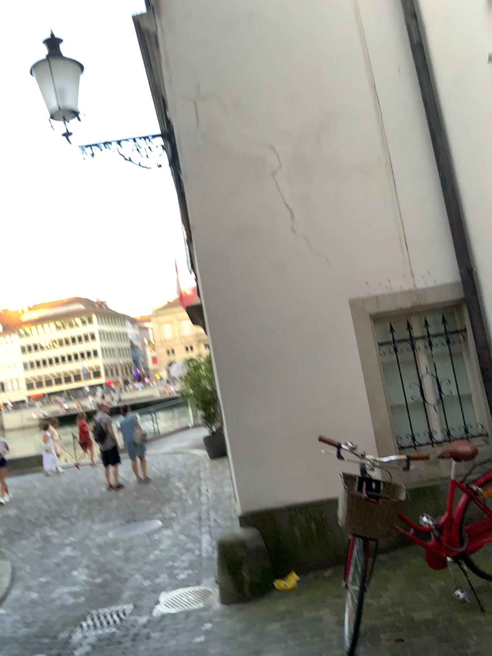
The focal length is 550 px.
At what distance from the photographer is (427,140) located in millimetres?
4641

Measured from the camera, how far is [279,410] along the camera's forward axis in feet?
15.0

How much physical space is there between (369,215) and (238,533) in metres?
2.86

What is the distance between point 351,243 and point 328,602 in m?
2.76

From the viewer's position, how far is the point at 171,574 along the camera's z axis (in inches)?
190

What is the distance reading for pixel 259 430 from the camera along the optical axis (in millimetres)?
4570

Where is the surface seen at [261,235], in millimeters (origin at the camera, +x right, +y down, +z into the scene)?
(142, -728, 4680)

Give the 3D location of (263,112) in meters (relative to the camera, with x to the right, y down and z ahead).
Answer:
(0.17, -1.82, 4.79)

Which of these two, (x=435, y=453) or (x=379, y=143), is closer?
(x=435, y=453)

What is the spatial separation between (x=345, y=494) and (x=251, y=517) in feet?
5.95

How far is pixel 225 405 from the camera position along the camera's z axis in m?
4.58

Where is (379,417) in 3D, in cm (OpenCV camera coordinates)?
(112, 81, 458)

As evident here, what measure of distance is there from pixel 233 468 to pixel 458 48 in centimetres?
362

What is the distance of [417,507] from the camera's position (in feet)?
14.4

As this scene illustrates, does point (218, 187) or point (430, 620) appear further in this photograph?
point (218, 187)

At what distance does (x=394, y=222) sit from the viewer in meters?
4.65

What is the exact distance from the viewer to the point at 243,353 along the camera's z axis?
181 inches

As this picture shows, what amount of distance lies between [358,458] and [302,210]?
2360 millimetres

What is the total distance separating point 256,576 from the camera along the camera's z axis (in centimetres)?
421

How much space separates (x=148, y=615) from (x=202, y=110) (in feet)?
13.7
